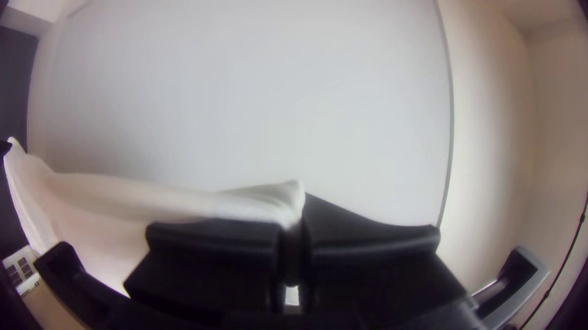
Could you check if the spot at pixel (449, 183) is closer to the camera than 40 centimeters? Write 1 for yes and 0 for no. 0
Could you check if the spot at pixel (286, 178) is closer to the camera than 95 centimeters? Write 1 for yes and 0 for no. 1
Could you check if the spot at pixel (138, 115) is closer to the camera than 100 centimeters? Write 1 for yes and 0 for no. 1
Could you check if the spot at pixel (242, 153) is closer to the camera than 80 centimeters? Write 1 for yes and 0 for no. 1
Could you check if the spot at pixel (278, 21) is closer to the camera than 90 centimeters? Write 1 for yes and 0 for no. 1
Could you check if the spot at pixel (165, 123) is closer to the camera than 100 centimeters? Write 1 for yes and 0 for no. 1
